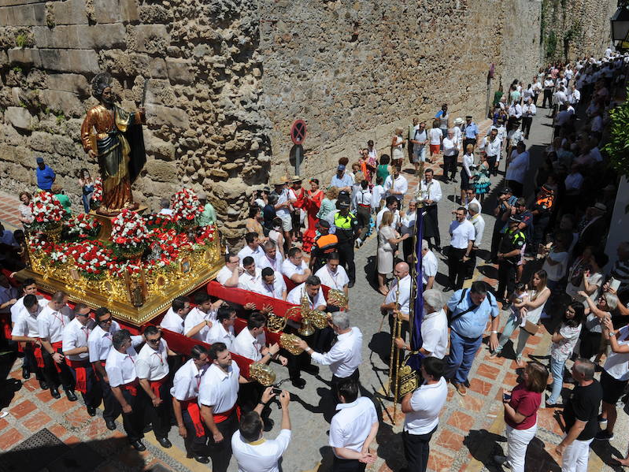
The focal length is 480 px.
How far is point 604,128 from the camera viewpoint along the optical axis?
45.2 feet

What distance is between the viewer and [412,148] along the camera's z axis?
1561 cm

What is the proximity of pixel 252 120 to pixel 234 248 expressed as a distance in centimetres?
272

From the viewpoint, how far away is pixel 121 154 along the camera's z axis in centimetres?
730

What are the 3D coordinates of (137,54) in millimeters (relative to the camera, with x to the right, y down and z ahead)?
(-3723, -3802, 9983)

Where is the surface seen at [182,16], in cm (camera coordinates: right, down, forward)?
(-254, -419, 911)

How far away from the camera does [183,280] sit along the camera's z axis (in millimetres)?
7517

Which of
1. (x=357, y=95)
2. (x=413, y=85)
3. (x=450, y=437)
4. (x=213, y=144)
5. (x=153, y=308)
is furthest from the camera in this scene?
(x=413, y=85)

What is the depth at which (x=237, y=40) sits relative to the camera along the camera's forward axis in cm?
937

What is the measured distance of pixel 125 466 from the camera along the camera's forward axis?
18.2ft

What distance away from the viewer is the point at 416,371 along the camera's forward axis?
591 centimetres

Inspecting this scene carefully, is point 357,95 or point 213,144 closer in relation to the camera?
point 213,144

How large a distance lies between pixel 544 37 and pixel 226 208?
30.5 metres

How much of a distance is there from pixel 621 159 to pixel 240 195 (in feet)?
22.2

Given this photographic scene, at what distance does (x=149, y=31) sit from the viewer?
9.58 meters

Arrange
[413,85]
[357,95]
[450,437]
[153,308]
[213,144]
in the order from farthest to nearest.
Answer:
[413,85], [357,95], [213,144], [153,308], [450,437]

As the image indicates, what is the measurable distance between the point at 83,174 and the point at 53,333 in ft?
22.2

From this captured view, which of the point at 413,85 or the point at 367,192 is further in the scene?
the point at 413,85

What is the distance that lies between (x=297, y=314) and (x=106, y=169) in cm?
369

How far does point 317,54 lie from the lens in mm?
11986

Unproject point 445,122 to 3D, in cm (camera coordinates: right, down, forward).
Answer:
(453, -391, 1652)

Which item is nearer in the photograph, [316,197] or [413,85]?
[316,197]

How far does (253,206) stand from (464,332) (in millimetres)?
5106
